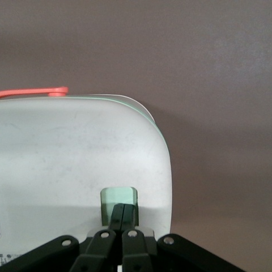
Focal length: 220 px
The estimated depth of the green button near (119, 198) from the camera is 5.9 inches.
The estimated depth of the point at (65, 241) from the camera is 4.1 inches.
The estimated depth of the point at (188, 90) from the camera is 12.2 inches.
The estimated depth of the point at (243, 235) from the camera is 13.9 inches.
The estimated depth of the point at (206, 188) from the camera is 13.4 inches.
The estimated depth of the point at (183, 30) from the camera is 11.5 inches.
